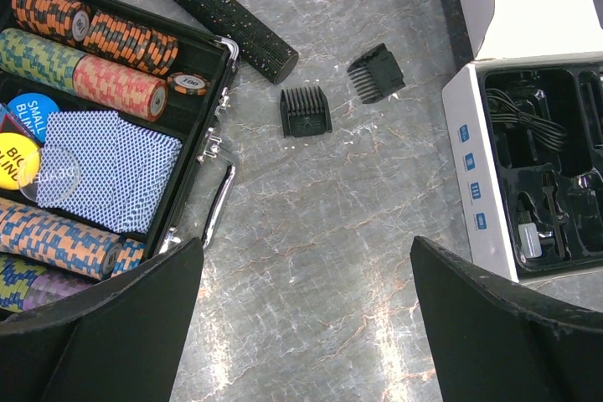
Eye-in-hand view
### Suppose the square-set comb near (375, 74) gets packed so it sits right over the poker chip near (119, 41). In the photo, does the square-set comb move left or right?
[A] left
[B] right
A

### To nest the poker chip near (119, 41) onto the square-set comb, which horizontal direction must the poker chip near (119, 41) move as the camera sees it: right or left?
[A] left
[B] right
B

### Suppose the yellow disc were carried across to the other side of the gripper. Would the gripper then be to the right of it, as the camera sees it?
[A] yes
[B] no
B

